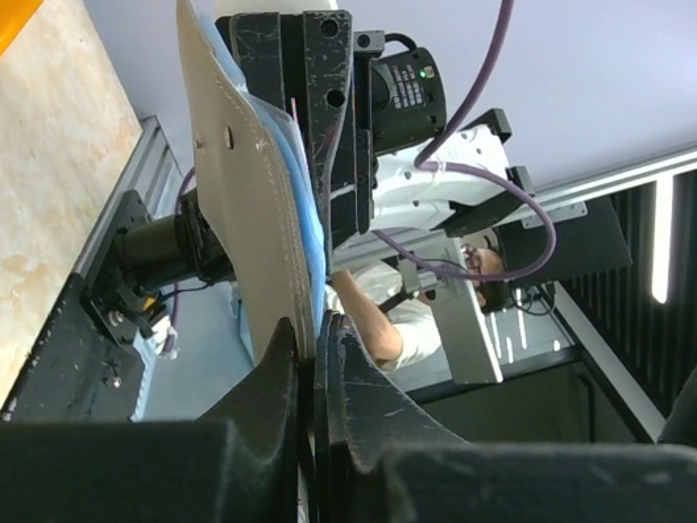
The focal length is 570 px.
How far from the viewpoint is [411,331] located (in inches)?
60.00

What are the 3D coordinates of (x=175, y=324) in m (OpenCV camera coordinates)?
(-0.191, 0.070, 0.619)

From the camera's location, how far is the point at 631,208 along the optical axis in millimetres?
3849

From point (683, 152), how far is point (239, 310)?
731 millimetres

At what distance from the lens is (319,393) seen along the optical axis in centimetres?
9.6

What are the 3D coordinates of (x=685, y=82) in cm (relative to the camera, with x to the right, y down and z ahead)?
(48.2, -25.7, 83.1)

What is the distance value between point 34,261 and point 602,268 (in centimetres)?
96.7

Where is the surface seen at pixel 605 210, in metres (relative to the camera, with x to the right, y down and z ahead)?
(0.471, -0.095, 1.067)

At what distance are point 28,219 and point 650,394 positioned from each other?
4.672 meters

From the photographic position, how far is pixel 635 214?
3821 millimetres

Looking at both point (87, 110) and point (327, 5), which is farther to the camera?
point (87, 110)

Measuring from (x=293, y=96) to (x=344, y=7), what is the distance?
53.8 cm

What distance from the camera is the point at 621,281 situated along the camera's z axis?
4.259 m

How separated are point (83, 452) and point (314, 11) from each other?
26.3 centimetres

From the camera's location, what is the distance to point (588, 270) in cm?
106.3

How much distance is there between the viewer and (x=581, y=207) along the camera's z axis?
104.2 cm

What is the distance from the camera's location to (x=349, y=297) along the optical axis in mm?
1492

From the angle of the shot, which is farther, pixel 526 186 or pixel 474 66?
pixel 474 66

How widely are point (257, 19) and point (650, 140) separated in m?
0.812

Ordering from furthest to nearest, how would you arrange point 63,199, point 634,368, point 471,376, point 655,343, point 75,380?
point 634,368, point 655,343, point 471,376, point 63,199, point 75,380

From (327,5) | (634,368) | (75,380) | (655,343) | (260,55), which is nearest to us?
(260,55)

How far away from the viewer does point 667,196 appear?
3.385 m

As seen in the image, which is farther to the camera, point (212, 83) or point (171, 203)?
point (171, 203)
